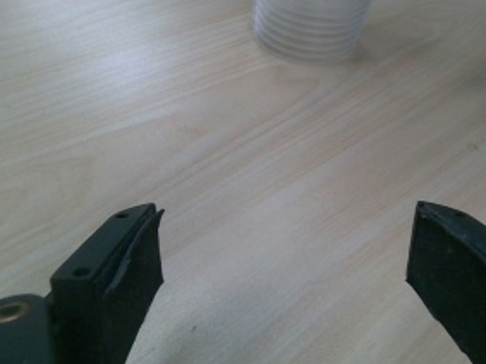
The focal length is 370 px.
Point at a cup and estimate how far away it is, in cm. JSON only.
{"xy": [308, 26], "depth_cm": 21.3}
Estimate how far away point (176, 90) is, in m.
0.206
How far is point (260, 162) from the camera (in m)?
0.182
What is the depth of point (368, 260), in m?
0.158
